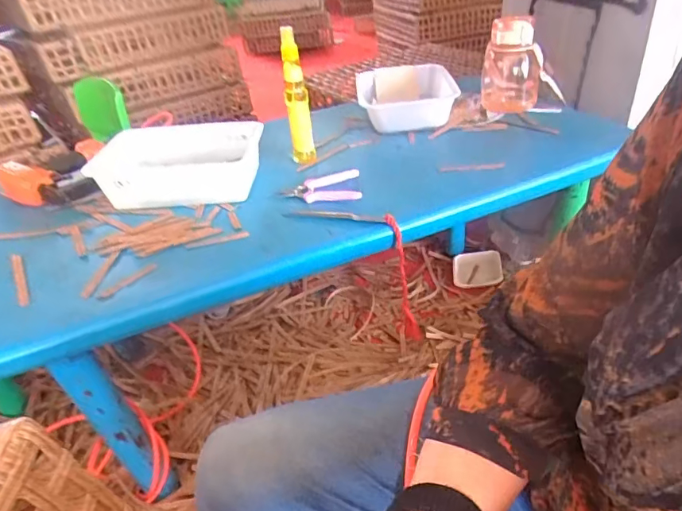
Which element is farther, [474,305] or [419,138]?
[474,305]

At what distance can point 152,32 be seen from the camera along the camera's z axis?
2.065 m

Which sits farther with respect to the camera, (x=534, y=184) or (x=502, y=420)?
(x=534, y=184)

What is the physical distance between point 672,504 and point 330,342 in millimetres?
1082

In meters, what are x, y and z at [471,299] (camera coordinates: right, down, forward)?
(0.366, 0.123, 1.324)

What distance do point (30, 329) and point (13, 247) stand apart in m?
0.233

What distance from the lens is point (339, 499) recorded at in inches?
17.00

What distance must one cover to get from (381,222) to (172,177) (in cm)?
35.9

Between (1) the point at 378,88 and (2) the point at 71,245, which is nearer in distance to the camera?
(2) the point at 71,245

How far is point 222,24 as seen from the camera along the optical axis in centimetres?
219.8

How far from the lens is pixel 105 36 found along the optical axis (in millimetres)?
1984

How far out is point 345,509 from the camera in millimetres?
435

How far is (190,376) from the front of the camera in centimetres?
125.9

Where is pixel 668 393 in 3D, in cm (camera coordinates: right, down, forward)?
(14.9, 6.3, 20.5)

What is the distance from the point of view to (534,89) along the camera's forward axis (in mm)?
1056

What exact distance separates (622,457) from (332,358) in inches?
39.59

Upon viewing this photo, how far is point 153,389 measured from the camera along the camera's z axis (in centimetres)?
120.7

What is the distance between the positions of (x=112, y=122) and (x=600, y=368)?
1.723m

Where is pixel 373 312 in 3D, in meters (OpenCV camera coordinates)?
(0.093, 0.161, 1.346)

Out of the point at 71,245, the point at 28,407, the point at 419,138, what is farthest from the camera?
the point at 28,407

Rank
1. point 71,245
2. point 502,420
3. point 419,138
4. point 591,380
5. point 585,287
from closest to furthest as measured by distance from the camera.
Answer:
point 591,380, point 585,287, point 502,420, point 71,245, point 419,138

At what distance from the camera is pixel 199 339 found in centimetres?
132.9

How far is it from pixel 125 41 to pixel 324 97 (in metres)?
0.911
